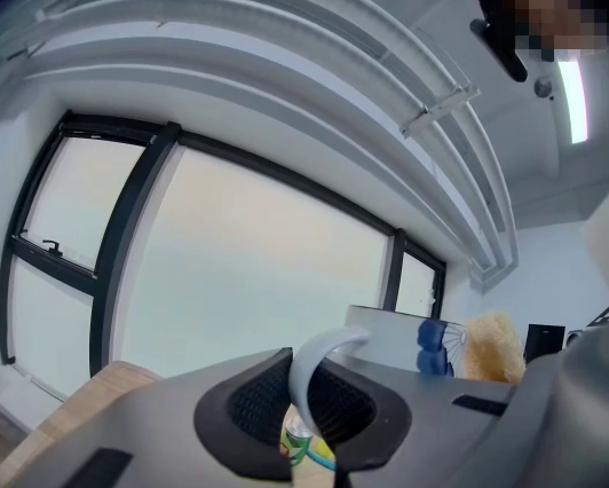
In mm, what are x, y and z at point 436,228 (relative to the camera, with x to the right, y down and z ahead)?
(958, -133, 1111)

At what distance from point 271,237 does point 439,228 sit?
1.17 meters

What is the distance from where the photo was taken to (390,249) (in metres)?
1.29

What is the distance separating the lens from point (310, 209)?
3.465 feet

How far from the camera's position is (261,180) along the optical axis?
3.129ft

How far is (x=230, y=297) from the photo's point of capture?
2.590ft

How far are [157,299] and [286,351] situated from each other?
0.90 m

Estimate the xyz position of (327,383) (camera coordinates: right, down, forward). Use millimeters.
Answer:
(13, 69, 71)

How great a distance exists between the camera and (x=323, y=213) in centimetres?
109.1

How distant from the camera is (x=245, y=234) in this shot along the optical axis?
34.40 inches

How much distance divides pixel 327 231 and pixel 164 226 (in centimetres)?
91.1

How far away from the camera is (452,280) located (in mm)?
1510

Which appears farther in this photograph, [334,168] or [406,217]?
[406,217]

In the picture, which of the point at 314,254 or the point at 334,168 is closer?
the point at 334,168

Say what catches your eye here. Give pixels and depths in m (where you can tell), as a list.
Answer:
- cup (387, 339): 0.090 m
- window (237, 268)

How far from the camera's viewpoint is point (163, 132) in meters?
0.67

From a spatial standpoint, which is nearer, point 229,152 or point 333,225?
point 229,152

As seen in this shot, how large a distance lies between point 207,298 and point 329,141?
937 mm
